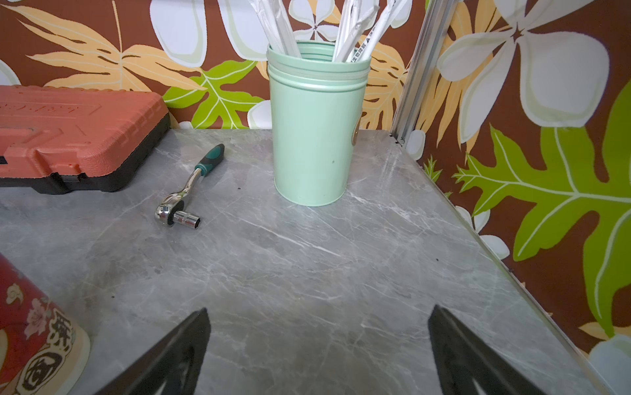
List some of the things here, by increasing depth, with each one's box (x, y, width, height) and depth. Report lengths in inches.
1. white wrapped utensil: [348, 0, 63, 62]; 8.2 in
2. mint green bucket: [267, 41, 103, 165]; 8.2 in
3. white wrapped utensil: [248, 0, 53, 58]; 8.3 in
4. white wrapped utensil: [333, 5, 46, 57]; 9.7 in

